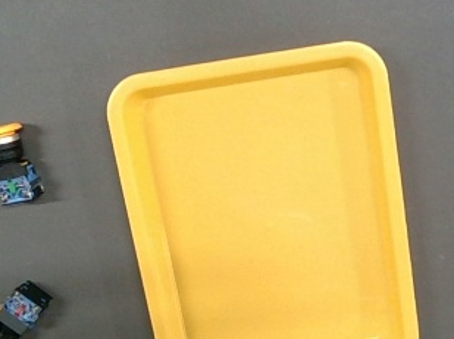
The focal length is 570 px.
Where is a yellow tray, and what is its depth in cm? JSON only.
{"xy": [259, 159], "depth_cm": 56.7}
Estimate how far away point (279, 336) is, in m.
0.60
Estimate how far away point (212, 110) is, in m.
0.56
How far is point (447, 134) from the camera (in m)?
0.56
